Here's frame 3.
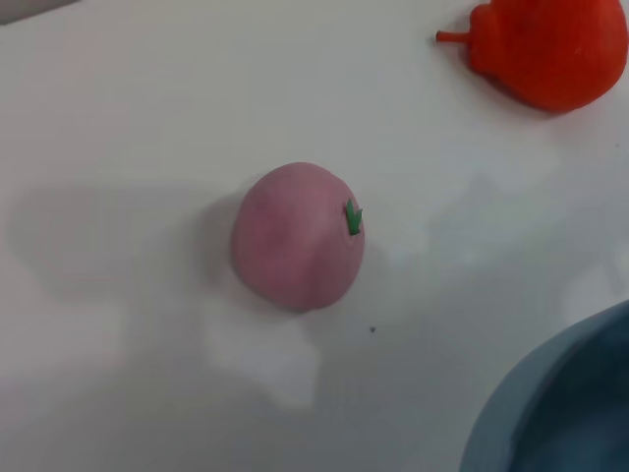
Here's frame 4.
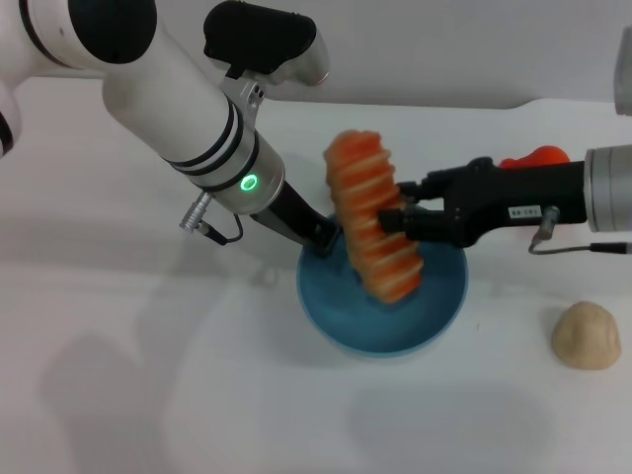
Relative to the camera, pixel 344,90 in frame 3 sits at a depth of 32.9 centimetres.
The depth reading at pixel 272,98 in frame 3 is 31.7 centimetres.
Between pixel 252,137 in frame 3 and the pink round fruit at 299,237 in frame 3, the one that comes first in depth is the pink round fruit at 299,237 in frame 3.
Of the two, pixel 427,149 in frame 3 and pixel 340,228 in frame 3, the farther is pixel 427,149 in frame 3.
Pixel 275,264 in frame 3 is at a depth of 24.0 centimetres.
